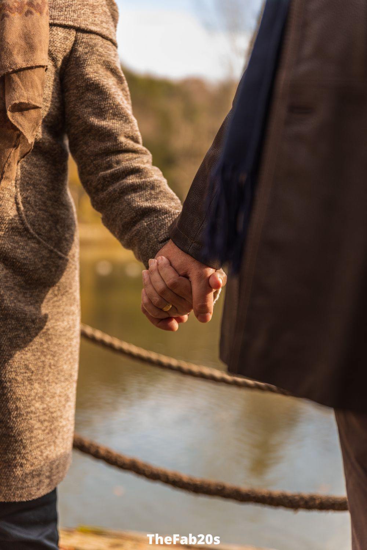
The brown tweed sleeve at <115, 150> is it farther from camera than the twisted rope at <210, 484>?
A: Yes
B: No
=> B
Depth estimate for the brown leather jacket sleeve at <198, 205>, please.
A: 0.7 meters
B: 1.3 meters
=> B
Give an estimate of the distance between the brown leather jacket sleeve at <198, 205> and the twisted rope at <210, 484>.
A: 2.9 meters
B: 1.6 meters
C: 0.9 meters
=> C
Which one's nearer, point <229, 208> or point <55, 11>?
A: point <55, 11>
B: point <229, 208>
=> B
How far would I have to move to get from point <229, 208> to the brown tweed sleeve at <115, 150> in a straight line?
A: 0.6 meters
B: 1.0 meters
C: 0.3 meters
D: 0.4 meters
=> D
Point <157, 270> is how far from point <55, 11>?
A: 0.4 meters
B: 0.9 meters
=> A
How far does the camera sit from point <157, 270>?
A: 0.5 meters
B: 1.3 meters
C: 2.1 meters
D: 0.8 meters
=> B
